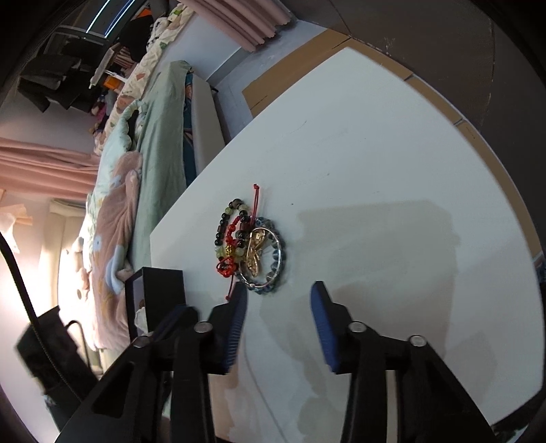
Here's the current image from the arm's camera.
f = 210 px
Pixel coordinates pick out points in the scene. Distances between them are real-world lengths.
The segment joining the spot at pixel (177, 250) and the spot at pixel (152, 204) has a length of 22 cm.
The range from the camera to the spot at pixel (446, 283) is 9 cm.
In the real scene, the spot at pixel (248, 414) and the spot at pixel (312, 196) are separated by 22 cm, point to point.
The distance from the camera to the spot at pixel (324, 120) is 16 cm.
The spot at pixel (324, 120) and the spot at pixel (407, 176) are 9 cm apart.
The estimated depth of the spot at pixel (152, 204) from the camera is 41 cm.
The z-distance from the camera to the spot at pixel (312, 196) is 16 cm.
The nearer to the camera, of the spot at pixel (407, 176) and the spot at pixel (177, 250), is the spot at pixel (407, 176).
